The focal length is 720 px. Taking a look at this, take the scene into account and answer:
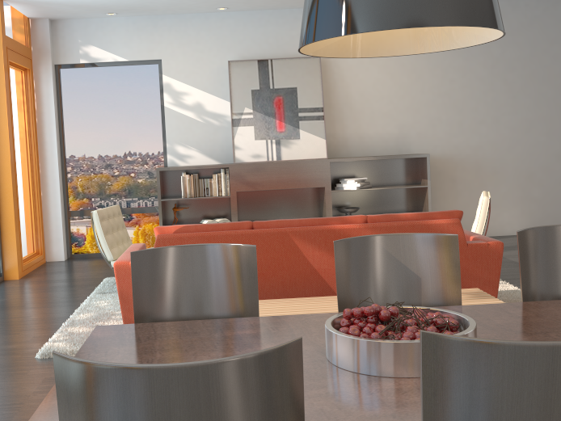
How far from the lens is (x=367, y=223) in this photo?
4770mm

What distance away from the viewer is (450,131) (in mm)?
9684

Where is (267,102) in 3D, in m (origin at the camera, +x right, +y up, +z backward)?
(-0.17, 1.40, -9.21)

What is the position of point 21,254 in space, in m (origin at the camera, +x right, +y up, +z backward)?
(-2.98, -0.50, -8.10)

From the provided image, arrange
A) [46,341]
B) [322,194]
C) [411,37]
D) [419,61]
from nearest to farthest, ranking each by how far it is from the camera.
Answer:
[411,37], [46,341], [322,194], [419,61]

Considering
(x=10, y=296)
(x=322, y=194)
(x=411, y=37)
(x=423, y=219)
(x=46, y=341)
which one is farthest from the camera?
(x=322, y=194)

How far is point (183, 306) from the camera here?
2.78m

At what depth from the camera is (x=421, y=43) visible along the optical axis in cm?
228

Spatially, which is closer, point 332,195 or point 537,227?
point 537,227

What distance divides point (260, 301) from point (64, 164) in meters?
5.60

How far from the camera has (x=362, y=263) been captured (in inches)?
111

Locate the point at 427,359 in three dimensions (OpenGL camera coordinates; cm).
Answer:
(28, -28, -139)

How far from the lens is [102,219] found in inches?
266

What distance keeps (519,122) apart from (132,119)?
16.9ft

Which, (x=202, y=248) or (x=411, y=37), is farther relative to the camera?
(x=202, y=248)

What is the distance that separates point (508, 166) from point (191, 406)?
917 centimetres

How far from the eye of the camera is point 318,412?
1.68 m

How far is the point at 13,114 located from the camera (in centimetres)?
838

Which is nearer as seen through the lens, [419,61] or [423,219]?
[423,219]

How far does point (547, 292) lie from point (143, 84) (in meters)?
7.37

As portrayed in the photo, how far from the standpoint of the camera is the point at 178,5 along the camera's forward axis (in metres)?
8.69

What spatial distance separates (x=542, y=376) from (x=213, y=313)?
1660 millimetres

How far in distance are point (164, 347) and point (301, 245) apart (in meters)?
2.52
